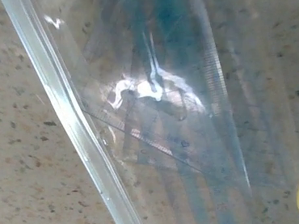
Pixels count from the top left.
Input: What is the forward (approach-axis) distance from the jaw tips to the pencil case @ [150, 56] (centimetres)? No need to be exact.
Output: 4 centimetres.
